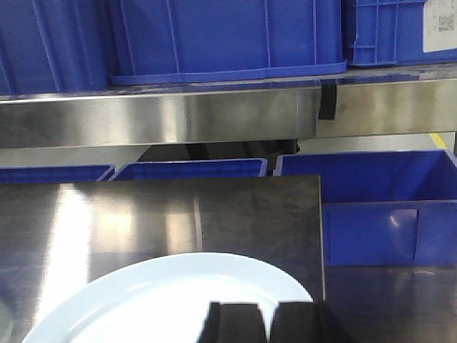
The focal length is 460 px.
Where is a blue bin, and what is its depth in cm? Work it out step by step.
Pixel: (170, 41)
Endpoints: (116, 42), (341, 42)
Apparent size = 341 − 116 = 225 px
True size ≈ 33.1 cm
Distance from the camera = focal length × true size ÷ apparent size = 460 × 33.1 ÷ 225 = 67.7 cm
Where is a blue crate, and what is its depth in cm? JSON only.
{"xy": [399, 207], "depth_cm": 101.9}
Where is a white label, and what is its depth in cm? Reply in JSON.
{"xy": [455, 23], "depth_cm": 65.8}
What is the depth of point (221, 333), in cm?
9.9
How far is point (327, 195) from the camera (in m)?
1.259
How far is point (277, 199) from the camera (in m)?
0.497
